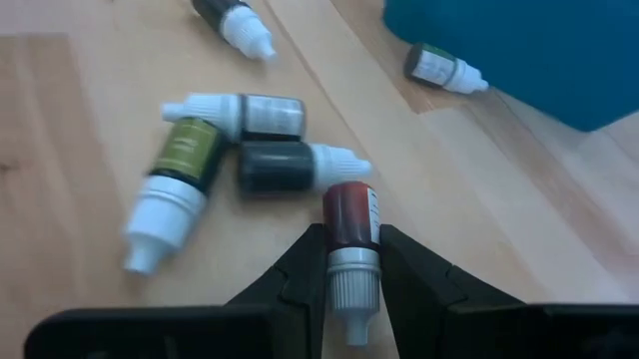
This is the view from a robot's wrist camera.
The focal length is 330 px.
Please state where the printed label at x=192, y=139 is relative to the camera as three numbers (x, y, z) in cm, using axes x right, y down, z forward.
(-3.8, -1.3, 9.5)
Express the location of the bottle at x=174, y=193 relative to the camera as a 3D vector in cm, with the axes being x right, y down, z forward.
(-3.9, 0.3, 8.6)
